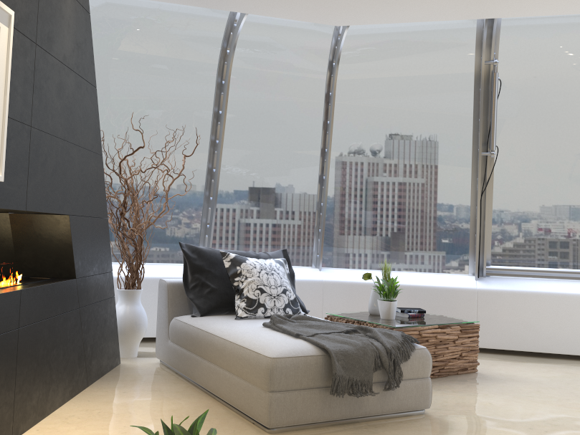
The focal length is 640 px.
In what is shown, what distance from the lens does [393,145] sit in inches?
264

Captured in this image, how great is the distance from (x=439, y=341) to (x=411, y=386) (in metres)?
1.24

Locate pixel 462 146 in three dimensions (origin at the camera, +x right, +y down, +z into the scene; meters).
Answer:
(1.77, -0.73, 6.53)

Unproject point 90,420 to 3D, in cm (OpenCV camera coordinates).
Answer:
(-113, 115, 362)

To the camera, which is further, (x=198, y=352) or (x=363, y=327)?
(x=198, y=352)

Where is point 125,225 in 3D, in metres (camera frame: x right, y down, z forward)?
(-1.43, 0.07, 5.50)

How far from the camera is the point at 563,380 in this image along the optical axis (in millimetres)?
5207

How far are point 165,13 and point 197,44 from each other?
446 millimetres

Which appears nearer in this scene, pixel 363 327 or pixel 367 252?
pixel 363 327

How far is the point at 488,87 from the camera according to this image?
6286 mm

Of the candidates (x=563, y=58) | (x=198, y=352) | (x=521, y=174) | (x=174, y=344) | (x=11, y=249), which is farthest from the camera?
(x=521, y=174)

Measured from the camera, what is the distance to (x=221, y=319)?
4637mm

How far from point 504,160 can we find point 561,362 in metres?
2.01

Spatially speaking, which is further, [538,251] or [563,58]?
[538,251]

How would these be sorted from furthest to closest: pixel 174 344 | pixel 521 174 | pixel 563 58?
pixel 521 174 → pixel 563 58 → pixel 174 344

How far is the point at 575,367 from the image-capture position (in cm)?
574

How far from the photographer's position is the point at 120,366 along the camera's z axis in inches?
199

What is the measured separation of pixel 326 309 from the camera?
667 cm

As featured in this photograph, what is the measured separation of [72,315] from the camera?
3995 millimetres

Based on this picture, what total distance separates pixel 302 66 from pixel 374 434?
4055mm

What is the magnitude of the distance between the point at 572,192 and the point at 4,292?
539cm

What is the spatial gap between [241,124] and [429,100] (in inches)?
76.4

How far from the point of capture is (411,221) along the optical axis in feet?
22.5
